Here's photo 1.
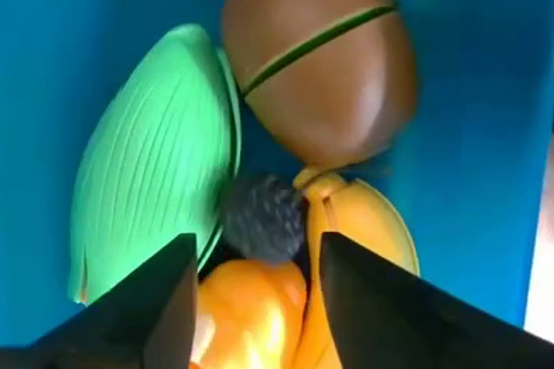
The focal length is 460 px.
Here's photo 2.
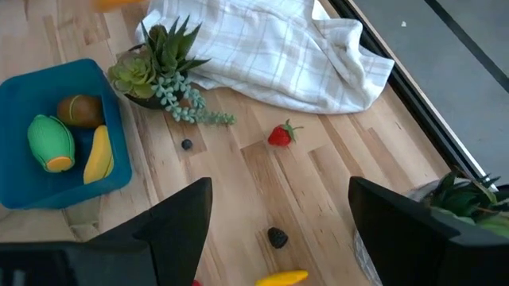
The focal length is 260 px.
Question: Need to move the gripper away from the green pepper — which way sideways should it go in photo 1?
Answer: right

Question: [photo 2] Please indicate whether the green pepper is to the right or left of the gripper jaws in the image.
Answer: left

